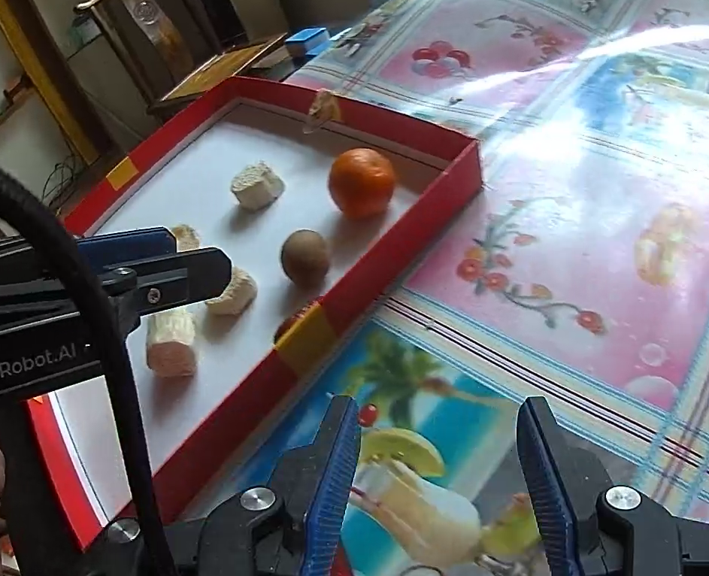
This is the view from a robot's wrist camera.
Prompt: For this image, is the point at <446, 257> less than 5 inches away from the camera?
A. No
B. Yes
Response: A.

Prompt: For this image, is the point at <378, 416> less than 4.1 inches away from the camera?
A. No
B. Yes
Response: A.

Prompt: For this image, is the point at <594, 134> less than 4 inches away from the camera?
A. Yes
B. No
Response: B.

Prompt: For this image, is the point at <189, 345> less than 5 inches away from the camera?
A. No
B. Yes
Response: A.

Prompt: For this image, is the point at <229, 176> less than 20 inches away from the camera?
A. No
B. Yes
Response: B.

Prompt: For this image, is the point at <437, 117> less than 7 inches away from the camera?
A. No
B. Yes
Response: A.

